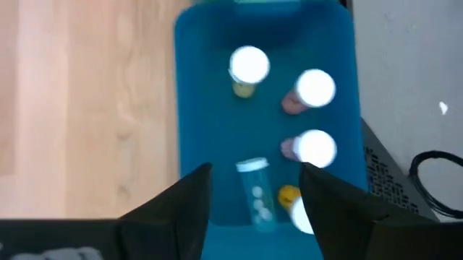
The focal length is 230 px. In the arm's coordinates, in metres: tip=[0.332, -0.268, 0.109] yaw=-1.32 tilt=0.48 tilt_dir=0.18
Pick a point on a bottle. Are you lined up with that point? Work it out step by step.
Bottle: at (251, 167)
Spot straight below the gripper: (241, 165)
Offset right in the image ~ 0.008 m
Offset up in the image ~ -0.002 m
Image right, in the arm's axes = (cos(yaw), sin(yaw)) = (cos(-1.32), sin(-1.32)) = (0.248, -0.969)
Image up, in the arm's axes = (-sin(yaw), cos(yaw)) = (0.969, 0.248)
Move = offset right * image right + offset up * image up = 0.008 * (0.248, -0.969) + (-0.002) * (0.969, 0.248) = (0.000, -0.008) m
New position = tip + move = (0.332, -0.268) + (0.000, -0.008) = (0.332, -0.276) m
Length of the move = sqrt(0.000**2 + (-0.008)**2) = 0.008 m
Lined up (within 0.02 m)? 0.008 < 0.02, so yes
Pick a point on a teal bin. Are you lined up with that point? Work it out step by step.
Teal bin: at (234, 128)
Spot straight below the gripper: (241, 165)
Offset right in the image ~ -0.006 m
Offset up in the image ~ 0.034 m
Image right, in the arm's axes = (cos(yaw), sin(yaw)) = (cos(-1.32), sin(-1.32)) = (0.248, -0.969)
Image up, in the arm's axes = (-sin(yaw), cos(yaw)) = (0.969, 0.248)
Move = offset right * image right + offset up * image up = -0.006 * (0.248, -0.969) + 0.034 * (0.969, 0.248) = (0.031, 0.014) m
New position = tip + move = (0.332, -0.268) + (0.031, 0.014) = (0.363, -0.254) m
Length of the move = sqrt(0.031**2 + 0.014**2) = 0.034 m
Lined up (within 0.02 m)? 0.034 >= 0.02, so no
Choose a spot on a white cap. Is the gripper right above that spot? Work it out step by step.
White cap: at (315, 86)
Spot straight below the gripper: (241, 165)
Offset right in the image ~ 0.048 m
Offset up in the image ~ 0.056 m
Image right, in the arm's axes = (cos(yaw), sin(yaw)) = (cos(-1.32), sin(-1.32)) = (0.248, -0.969)
Image up, in the arm's axes = (-sin(yaw), cos(yaw)) = (0.969, 0.248)
Move = offset right * image right + offset up * image up = 0.048 * (0.248, -0.969) + 0.056 * (0.969, 0.248) = (0.066, -0.033) m
New position = tip + move = (0.332, -0.268) + (0.066, -0.033) = (0.398, -0.301) m
Length of the move = sqrt(0.066**2 + (-0.033)**2) = 0.074 m
Lined up (within 0.02 m)? 0.074 >= 0.02, so no
